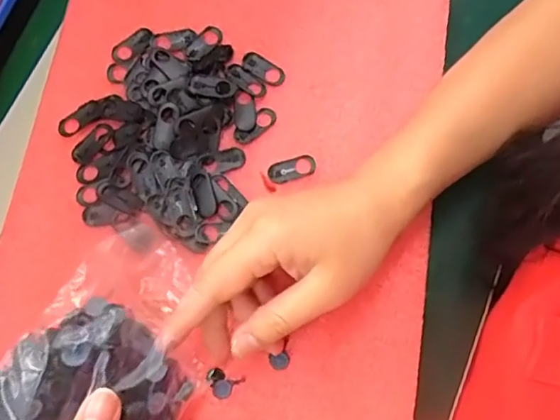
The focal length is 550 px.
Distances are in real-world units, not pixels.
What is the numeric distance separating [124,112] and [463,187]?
22.1cm

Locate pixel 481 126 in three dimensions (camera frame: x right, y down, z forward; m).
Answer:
(0.115, -0.048, 0.313)

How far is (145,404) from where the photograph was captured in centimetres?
26.1

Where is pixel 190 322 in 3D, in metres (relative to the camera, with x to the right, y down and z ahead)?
(-0.045, 0.056, 0.273)

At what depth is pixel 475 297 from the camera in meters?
0.34

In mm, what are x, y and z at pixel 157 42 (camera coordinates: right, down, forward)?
(-83, -114, 374)

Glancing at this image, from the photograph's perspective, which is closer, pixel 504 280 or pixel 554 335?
pixel 554 335

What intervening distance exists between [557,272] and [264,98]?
20.8cm

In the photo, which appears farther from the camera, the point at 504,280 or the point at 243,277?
the point at 504,280

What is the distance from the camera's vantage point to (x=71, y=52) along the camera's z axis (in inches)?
14.86

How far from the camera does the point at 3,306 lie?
33.0 cm

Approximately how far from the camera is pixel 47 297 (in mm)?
331

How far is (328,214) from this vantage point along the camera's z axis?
11.14 inches

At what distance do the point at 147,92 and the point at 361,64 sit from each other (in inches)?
5.73

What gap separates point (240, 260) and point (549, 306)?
0.472 ft

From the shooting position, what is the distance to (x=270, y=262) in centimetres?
27.3

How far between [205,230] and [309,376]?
0.11 metres

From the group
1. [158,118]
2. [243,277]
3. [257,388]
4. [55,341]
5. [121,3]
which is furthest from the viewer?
[121,3]

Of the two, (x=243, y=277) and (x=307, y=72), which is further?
(x=307, y=72)

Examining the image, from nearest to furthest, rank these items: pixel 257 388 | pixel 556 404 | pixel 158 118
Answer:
pixel 556 404 → pixel 257 388 → pixel 158 118

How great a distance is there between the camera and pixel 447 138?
0.30m

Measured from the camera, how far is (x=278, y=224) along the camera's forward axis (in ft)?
0.89

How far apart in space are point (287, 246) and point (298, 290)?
24mm
